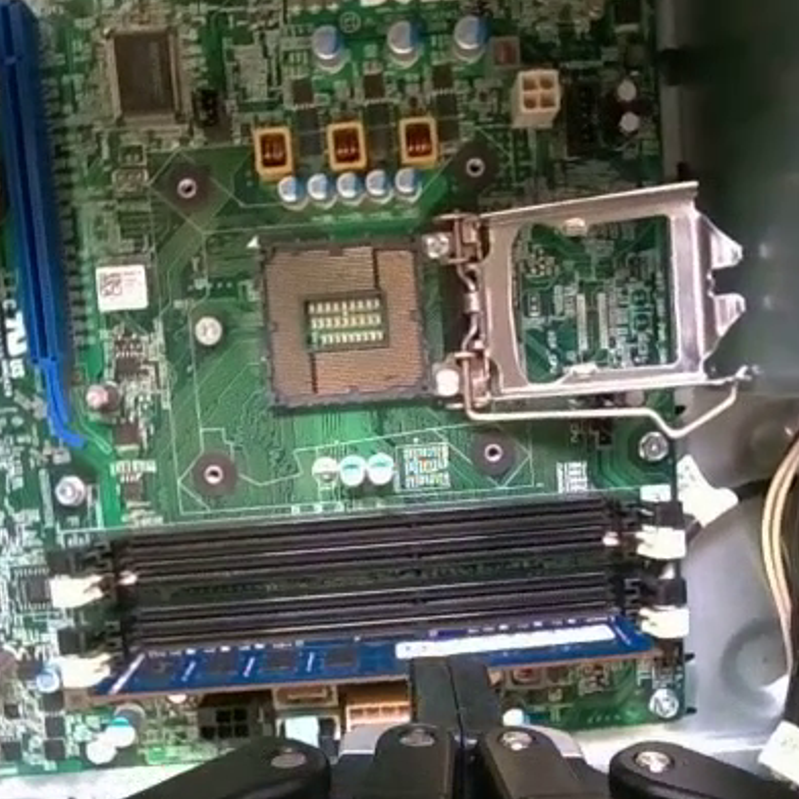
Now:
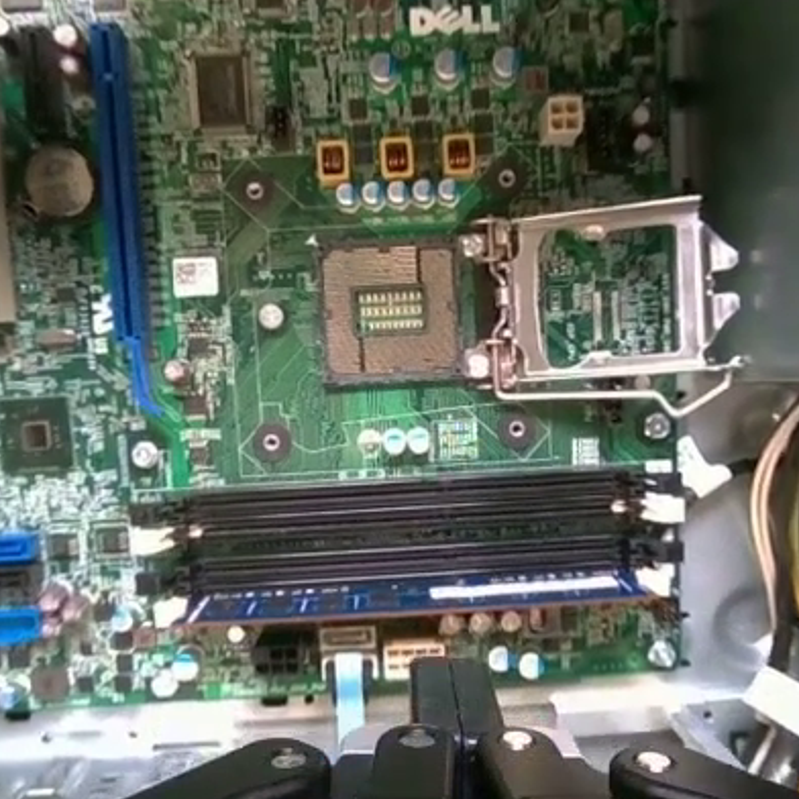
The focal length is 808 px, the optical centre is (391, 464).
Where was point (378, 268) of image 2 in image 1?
[330, 272]
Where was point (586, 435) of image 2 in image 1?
[572, 458]
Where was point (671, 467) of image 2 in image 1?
[670, 494]
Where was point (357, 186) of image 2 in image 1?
[303, 179]
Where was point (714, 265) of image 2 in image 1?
[715, 262]
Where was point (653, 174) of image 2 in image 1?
[642, 158]
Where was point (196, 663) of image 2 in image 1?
[134, 726]
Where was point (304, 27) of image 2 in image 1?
out of view
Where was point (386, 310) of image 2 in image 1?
[340, 321]
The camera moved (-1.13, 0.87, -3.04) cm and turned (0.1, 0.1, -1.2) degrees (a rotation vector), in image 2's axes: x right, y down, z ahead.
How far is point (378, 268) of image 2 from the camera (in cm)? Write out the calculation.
In image 1: (330, 272)
Lens distortion: small
Corrected for the turn = (330, 272) rotated by (-0.1, -0.1, 1.2) degrees = (333, 272)
Parallax in x = 333 - 378 = -45 px
Pixels from centre = 333 - 391 = -58 px
Depth = (focal length * move right - pixels from centre * move ahead) / parallax = (808 * (-1.13) - (-58) * (-3.04)) / (-45) = (-913.04 - 176.32) / (-45) = -1089.36 / (-45) = 24.2 cm
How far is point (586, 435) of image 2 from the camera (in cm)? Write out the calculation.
In image 1: (572, 458)
Lens distortion: small
Corrected for the turn = (572, 458) rotated by (-0.1, -0.1, 1.2) degrees = (571, 463)
Parallax in y = 463 - 435 = 28 px
Pixels from centre = 463 - 464 = -1 px
Depth = (focal length * move down - pixels from centre * move ahead) / parallax = (808 * 0.87 - (-1) * (-3.04)) / 28 = (702.96 - 3.04) / 28 = 699.92 / 28 = 25.0 cm
